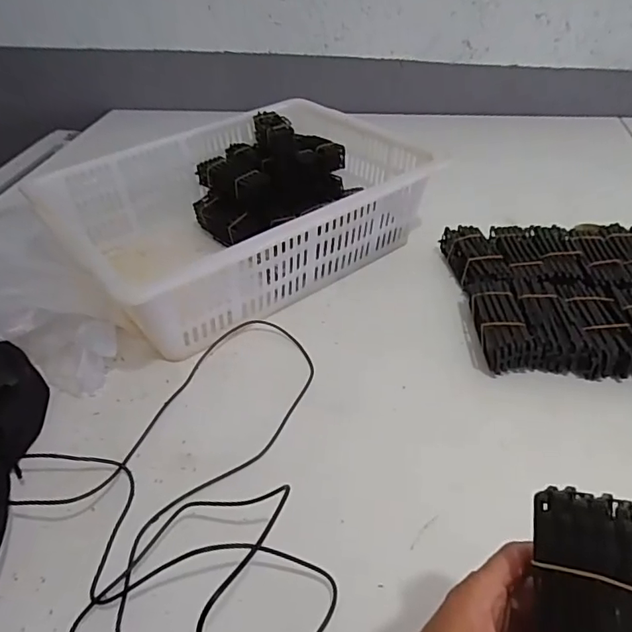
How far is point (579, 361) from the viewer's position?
0.57 meters

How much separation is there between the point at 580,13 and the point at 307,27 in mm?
578

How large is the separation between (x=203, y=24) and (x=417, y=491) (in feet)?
4.00

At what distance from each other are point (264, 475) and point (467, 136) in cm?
89.3

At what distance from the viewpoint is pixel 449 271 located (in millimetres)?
748

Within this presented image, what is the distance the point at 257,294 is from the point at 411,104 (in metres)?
0.80

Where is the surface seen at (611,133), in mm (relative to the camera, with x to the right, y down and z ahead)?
(626, -386, 1107)

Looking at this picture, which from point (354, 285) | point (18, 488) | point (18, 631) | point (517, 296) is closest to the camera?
point (18, 631)

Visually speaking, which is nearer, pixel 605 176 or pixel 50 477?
pixel 50 477

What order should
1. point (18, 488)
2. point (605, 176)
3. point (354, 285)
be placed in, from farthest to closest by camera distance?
point (605, 176) → point (354, 285) → point (18, 488)

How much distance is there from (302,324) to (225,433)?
0.19m

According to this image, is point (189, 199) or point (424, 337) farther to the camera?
point (189, 199)

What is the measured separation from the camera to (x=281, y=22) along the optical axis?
1.21m

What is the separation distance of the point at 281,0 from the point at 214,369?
0.97 m

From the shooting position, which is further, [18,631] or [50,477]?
[50,477]

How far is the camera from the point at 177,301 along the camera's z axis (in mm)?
564

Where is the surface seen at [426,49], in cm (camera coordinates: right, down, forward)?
(24.6, -59.4, 116.5)

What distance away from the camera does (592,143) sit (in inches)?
42.59

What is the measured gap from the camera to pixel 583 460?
50.0cm

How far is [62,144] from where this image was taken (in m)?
1.34

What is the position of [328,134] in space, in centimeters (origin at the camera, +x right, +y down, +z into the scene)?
(2.2, -30.7, 88.3)

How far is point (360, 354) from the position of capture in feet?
2.05

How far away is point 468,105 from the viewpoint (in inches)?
47.48
